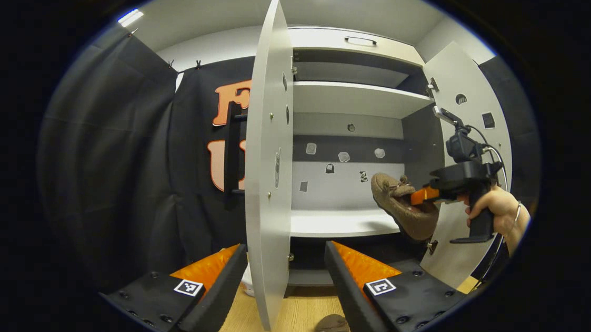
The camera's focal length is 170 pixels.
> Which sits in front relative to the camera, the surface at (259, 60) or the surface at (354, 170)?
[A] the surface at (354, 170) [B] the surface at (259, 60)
[B]
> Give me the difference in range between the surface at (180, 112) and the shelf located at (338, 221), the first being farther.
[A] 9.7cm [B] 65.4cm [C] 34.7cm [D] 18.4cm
[C]
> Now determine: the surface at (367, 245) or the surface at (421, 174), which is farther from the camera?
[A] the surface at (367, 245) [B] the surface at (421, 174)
[A]
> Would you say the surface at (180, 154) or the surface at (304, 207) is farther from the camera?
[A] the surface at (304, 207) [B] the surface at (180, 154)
[B]
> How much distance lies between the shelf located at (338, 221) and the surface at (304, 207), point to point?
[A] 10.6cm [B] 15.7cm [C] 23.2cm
[C]
